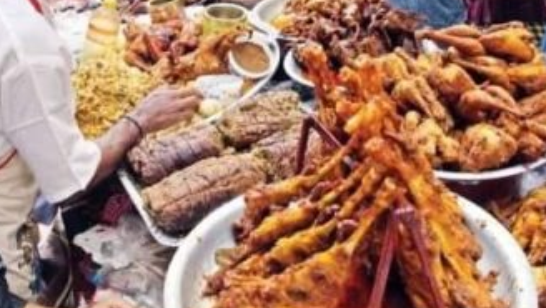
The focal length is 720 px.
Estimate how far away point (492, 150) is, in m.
1.622
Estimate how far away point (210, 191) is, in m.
1.689
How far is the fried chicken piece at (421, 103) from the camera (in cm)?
173.8
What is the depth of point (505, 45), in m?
1.854
